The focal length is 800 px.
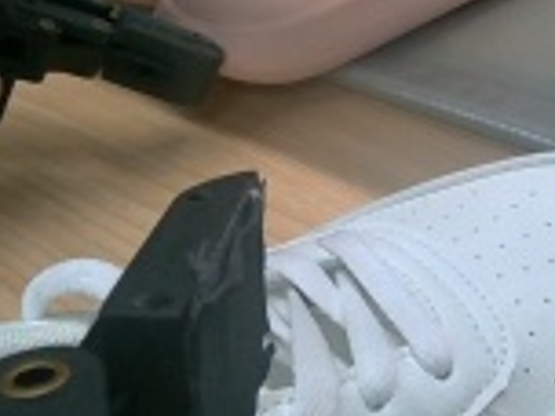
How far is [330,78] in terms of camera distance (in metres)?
0.34

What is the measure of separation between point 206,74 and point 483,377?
183 mm

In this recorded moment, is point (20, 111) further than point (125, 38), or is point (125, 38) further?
point (20, 111)

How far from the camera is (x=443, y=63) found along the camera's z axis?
328 millimetres

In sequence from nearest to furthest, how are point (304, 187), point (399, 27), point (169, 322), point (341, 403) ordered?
point (169, 322) → point (341, 403) → point (304, 187) → point (399, 27)

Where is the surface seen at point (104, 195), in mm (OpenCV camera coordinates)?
(-65, -5, 317)

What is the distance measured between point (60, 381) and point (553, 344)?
118 millimetres

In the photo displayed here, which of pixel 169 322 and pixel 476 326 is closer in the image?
pixel 169 322

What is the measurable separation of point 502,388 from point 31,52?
0.18 metres

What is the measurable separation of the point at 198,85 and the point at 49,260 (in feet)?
0.27

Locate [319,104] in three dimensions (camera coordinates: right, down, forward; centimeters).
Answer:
(1.8, -4.3, 32.9)

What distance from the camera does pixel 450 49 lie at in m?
0.33

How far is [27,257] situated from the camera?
30.2cm

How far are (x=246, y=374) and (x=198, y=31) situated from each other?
25.5 cm

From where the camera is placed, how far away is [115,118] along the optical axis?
350mm

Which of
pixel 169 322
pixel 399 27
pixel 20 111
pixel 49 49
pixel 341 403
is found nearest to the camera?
pixel 169 322

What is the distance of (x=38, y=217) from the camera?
31.6 cm

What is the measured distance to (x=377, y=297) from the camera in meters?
0.16

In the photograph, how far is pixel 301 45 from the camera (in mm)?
322

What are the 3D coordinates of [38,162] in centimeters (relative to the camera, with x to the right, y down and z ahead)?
(-9.6, -1.9, 33.9)

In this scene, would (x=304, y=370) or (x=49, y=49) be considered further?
(x=49, y=49)

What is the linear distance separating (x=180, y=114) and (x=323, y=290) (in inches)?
7.56

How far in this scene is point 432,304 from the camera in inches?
6.39
